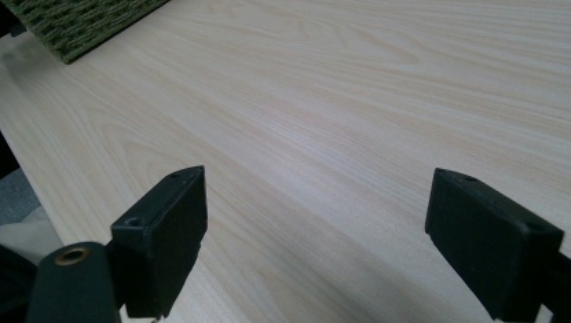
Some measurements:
Input: Tell me how far into the scene point (180, 237) sits, measured from the camera. Measure in meters.
Output: About 0.077 m
Input: Depth to point (252, 106), please. Measure in meters.
Output: About 0.219 m
Input: What's the distance to point (266, 215) from the camera position? Measure in meters.
Output: About 0.163 m
Input: Compared with point (271, 303), is point (74, 35) closer to the camera?
Output: No
Input: Point (135, 293): more than 0.1 m from the lens or not?
Output: No
Input: Quick sanity check: point (54, 195) more than 0.09 m out from the camera?
Output: Yes
